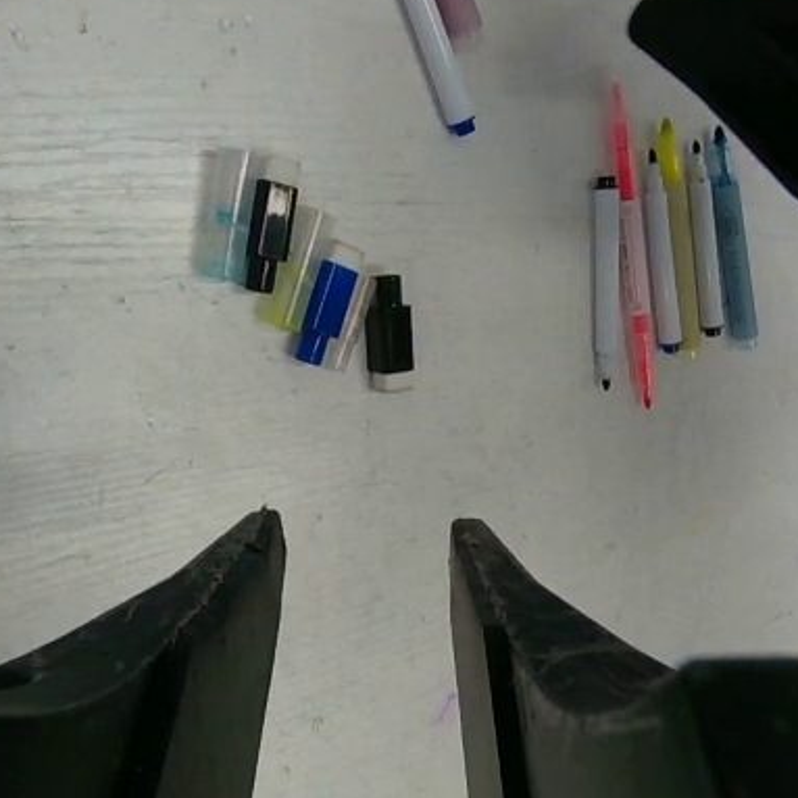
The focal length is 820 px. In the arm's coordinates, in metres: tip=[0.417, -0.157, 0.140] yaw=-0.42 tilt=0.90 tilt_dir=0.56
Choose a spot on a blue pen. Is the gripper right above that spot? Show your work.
Blue pen: at (730, 226)
Going straight down, the gripper lands at: (145, 440)
Offset right in the picture ≈ 0.268 m
Offset up in the picture ≈ 0.075 m
Picture right, in the arm's axes = (cos(yaw), sin(yaw)) = (cos(-0.42), sin(-0.42)) = (0.913, -0.408)
Picture up, in the arm's axes = (-sin(yaw), cos(yaw)) = (0.408, 0.913)
Move = offset right × picture right + offset up × picture up = 0.268 × (0.913, -0.408) + 0.075 × (0.408, 0.913) = (0.275, -0.041) m
Goal = tip + move = (0.417, -0.157) + (0.275, -0.041) = (0.692, -0.198) m
Length of the move = √(0.275² + (-0.041)²) = 0.278 m
Lined up (within 0.02 m)? 0.278 ≥ 0.02, so no
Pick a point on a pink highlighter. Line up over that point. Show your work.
Pink highlighter: at (457, 9)
Going straight down, the gripper lands at: (145, 440)
Offset right in the picture ≈ 0.108 m
Offset up in the picture ≈ 0.139 m
Picture right, in the arm's axes = (cos(yaw), sin(yaw)) = (cos(-0.42), sin(-0.42)) = (0.913, -0.408)
Picture up, in the arm's axes = (-sin(yaw), cos(yaw)) = (0.408, 0.913)
Move = offset right × picture right + offset up × picture up = 0.108 × (0.913, -0.408) + 0.139 × (0.408, 0.913) = (0.155, 0.083) m
Goal = tip + move = (0.417, -0.157) + (0.155, 0.083) = (0.572, -0.074) m
Length of the move = √(0.155² + 0.083²) = 0.176 m
Lined up already (within 0.02 m)? 0.176 ≥ 0.02, so no
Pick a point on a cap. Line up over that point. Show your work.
Cap: at (336, 280)
Going straight down, the gripper lands at: (145, 440)
Offset right in the picture ≈ 0.060 m
Offset up in the picture ≈ 0.049 m
Picture right, in the arm's axes = (cos(yaw), sin(yaw)) = (cos(-0.42), sin(-0.42)) = (0.913, -0.408)
Picture up, in the arm's axes = (-sin(yaw), cos(yaw)) = (0.408, 0.913)
Move = offset right × picture right + offset up × picture up = 0.060 × (0.913, -0.408) + 0.049 × (0.408, 0.913) = (0.075, 0.020) m
Goal = tip + move = (0.417, -0.157) + (0.075, 0.020) = (0.492, -0.137) m
Length of the move = √(0.075² + 0.020²) = 0.078 m
Lined up already (within 0.02 m)? 0.078 ≥ 0.02, so no
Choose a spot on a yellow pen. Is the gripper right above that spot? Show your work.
Yellow pen: at (669, 155)
Going straight down, the gripper lands at: (145, 440)
Offset right in the picture ≈ 0.225 m
Offset up in the picture ≈ 0.103 m
Picture right, in the arm's axes = (cos(yaw), sin(yaw)) = (cos(-0.42), sin(-0.42)) = (0.913, -0.408)
Picture up, in the arm's axes = (-sin(yaw), cos(yaw)) = (0.408, 0.913)
Move = offset right × picture right + offset up × picture up = 0.225 × (0.913, -0.408) + 0.103 × (0.408, 0.913) = (0.247, 0.002) m
Goal = tip + move = (0.417, -0.157) + (0.247, 0.002) = (0.664, -0.155) m
Length of the move = √(0.247² + 0.002²) = 0.247 m
Lined up (within 0.02 m)? 0.247 ≥ 0.02, so no
